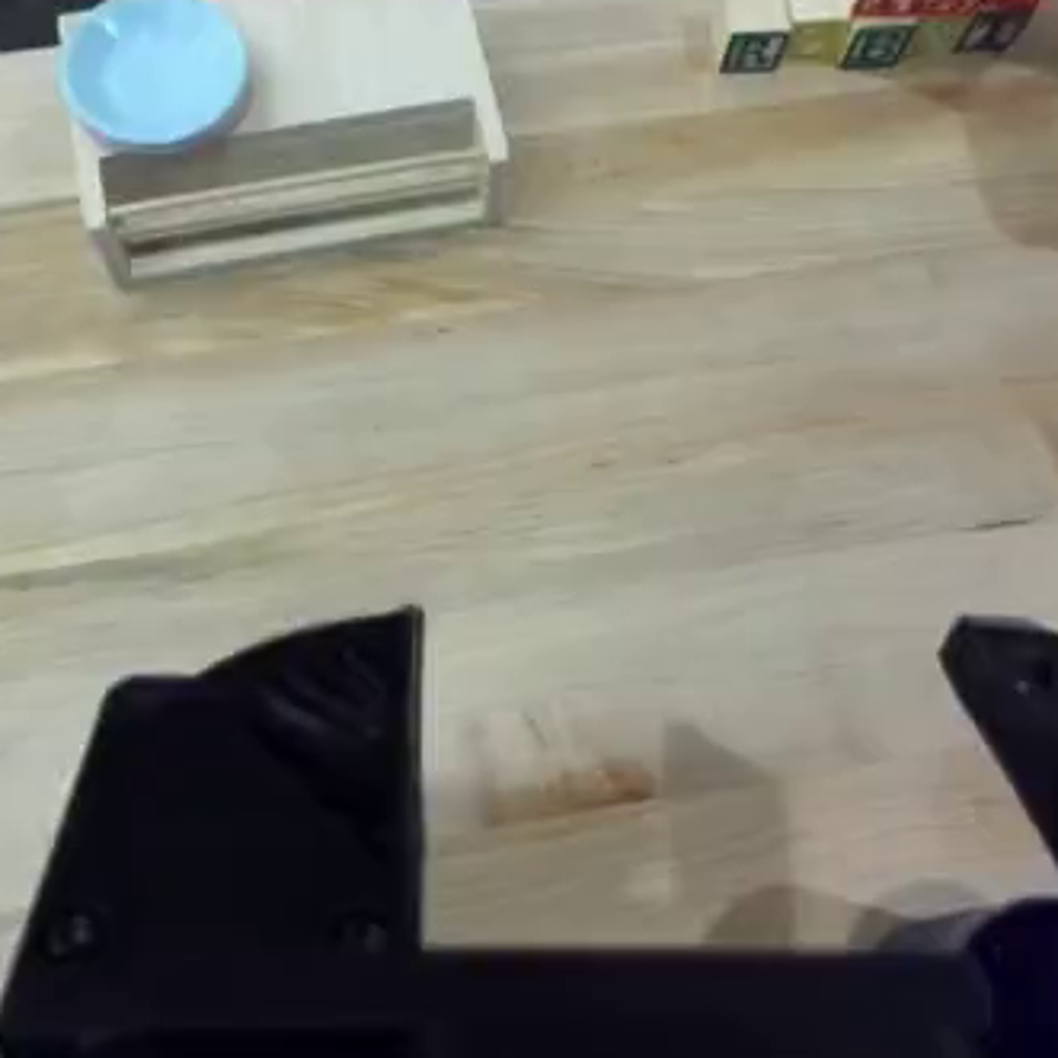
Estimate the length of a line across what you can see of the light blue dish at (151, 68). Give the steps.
Real size ≈ 8.2 cm
Edges: (59, 70), (250, 70)
Size in pixels = 250 − 59 = 191 px
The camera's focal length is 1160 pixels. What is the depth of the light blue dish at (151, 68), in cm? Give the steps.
Distance from the camera = focal length × real size ÷ size in pixels = 1160 × 8.2 ÷ 191 = 49.8 cm
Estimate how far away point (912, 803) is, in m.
0.477
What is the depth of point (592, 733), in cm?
48.4
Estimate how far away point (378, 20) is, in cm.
52.6
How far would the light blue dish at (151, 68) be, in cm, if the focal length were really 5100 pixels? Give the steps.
Distance from the camera = focal length × real size ÷ size in pixels = 5100 × 8.2 ÷ 191 = 219.0 cm
